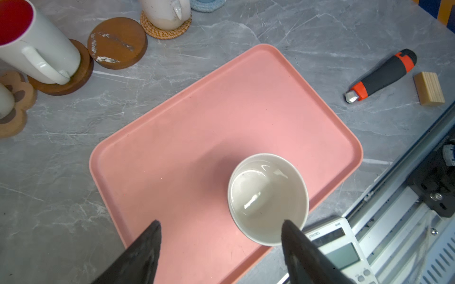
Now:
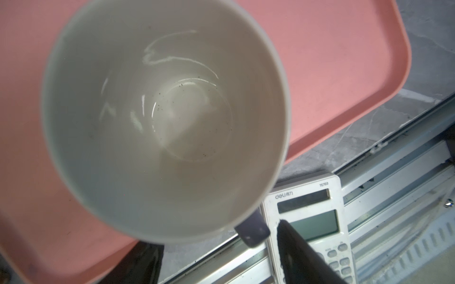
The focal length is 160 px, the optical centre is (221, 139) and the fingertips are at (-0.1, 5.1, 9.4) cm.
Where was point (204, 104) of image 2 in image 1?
[257, 184]
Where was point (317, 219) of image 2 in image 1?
[342, 252]
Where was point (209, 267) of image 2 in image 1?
out of view
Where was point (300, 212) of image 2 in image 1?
[328, 247]
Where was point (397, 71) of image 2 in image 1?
[357, 151]
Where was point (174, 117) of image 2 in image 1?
[242, 193]
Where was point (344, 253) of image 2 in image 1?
[369, 278]
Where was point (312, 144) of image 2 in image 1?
[322, 198]
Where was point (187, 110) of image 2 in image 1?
[248, 188]
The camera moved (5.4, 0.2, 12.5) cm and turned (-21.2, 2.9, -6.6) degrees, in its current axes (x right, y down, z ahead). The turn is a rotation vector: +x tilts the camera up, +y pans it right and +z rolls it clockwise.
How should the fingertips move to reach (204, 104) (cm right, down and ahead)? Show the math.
Same point in image 1: (257, 184)
Lens distortion: small
With the camera's turn undone = (257, 184) rotated by (21.2, -2.9, 6.6) degrees = (246, 127)
Disparity in x = 246 - 204 = 42 px
Pixels from centre = 246 - 221 = 25 px
Depth = (focal length × move right - pixels from centre × move ahead) / disparity = (160 × 5.4 - 25 × 12.5) / 42 = (864 - 312.5) / 42 = 551.5 / 42 = 13.1 cm
Right of the camera ≈ -1.4 cm
Down from the camera ≈ -2.7 cm
From the fingertips = (right, down, depth) - fingertips = (-1.4, -2.7, 13.1) - (-0.1, 5.1, 9.4) = (-1.3, -7.8, 3.7) cm
Between the fingers? no
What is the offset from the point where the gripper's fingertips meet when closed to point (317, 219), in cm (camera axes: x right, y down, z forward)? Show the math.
Same point in image 1: (342, 252)
Lens distortion: small, but non-square pixels can throw off triangulation
Estimated depth ≈ 15.1 cm
Right of the camera ≈ 9.1 cm
Down from the camera ≈ 7.2 cm
From the fingertips = (right, down, depth) - fingertips = (9.1, 7.2, 15.1) - (-0.1, 5.1, 9.4) = (9.2, 2.1, 5.7) cm
Between the fingers? no
